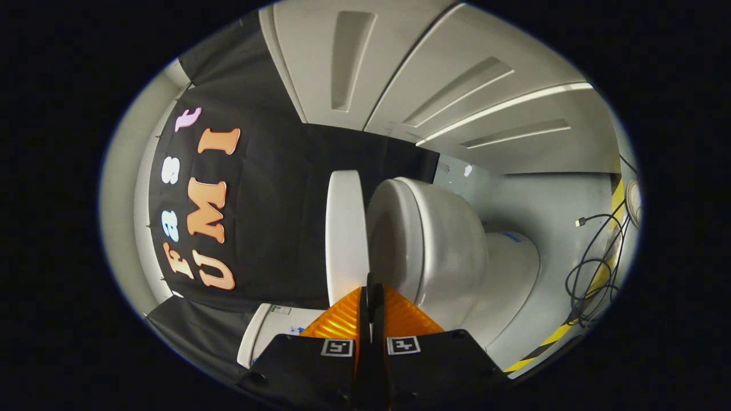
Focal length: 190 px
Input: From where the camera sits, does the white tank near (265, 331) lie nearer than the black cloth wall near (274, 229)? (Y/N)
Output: Y.
